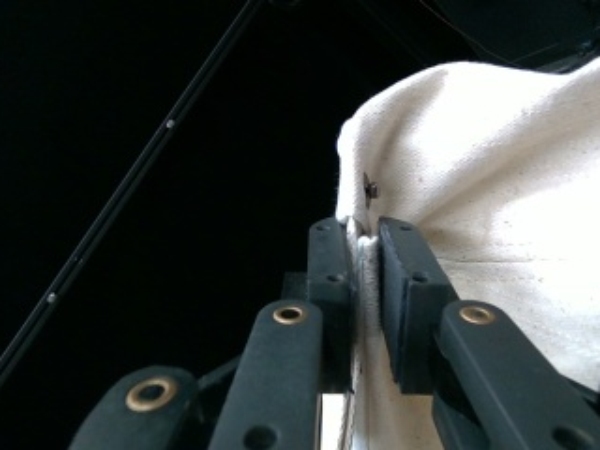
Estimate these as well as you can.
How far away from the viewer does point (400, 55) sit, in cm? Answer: About 145.4 cm from the camera.
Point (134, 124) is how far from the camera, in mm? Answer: 1083 mm or so.
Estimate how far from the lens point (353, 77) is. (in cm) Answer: Around 139.6 cm.
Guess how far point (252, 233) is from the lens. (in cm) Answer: Close to 125.7 cm.
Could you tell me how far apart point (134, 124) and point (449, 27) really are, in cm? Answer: Looks like 115.3 cm.
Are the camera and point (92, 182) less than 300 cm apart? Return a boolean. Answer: True
